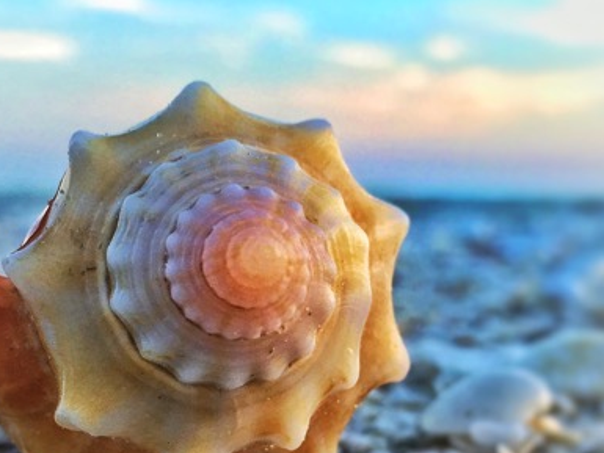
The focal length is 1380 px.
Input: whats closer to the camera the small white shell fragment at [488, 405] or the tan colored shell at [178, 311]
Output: That would be the tan colored shell.
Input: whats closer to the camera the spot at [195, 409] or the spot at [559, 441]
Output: That would be the spot at [195, 409].
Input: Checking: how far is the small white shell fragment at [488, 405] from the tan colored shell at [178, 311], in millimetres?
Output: It's about 78 mm.
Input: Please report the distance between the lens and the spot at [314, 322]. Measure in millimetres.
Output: 166 mm, roughly.
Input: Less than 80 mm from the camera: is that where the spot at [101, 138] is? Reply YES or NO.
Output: NO
